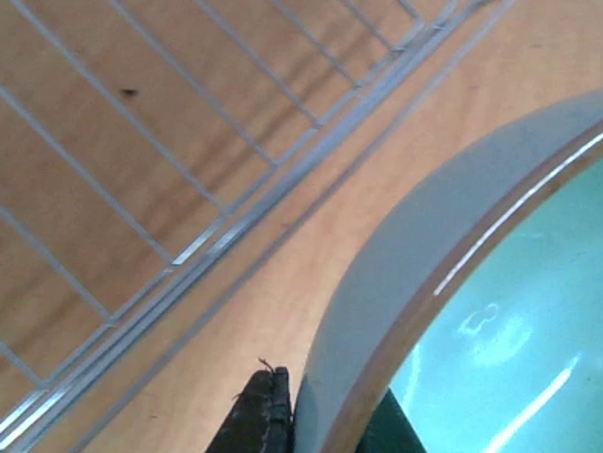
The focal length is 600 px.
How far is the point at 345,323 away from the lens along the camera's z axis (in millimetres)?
81

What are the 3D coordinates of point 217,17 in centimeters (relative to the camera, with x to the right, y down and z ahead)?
(-4.1, -10.2, 28.8)

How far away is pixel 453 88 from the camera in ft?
1.087

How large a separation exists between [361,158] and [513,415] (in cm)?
18.3

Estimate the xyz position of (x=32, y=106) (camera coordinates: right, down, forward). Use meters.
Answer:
(-0.111, -0.050, 0.248)

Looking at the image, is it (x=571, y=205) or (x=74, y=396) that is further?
(x=74, y=396)

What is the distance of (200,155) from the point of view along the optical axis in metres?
0.268

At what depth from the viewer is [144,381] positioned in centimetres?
23.7

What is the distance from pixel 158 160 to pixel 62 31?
0.234 ft

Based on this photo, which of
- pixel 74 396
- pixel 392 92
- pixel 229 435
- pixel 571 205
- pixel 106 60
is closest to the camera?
pixel 229 435

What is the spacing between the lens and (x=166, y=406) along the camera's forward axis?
0.780ft

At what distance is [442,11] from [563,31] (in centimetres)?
9.4

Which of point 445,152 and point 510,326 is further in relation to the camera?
point 445,152

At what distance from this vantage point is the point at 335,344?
80 mm

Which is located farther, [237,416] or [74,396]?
[74,396]

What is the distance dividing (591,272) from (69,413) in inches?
7.35

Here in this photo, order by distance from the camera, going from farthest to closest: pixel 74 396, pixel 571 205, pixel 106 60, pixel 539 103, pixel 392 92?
1. pixel 539 103
2. pixel 392 92
3. pixel 106 60
4. pixel 74 396
5. pixel 571 205

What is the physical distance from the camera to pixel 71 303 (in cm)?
23.5

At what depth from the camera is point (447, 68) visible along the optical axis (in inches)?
12.90

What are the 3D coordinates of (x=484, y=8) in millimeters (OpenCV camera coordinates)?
(112, -133, 357)

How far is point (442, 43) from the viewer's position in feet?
1.103

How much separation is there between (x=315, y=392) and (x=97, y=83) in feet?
0.716

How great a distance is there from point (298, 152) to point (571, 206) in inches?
7.17
